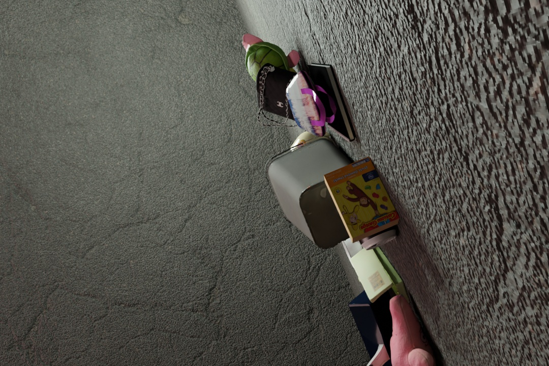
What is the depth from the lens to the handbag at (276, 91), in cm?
111.8
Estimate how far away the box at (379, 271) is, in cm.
112.7
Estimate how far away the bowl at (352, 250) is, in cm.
145.5
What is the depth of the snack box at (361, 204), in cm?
83.3
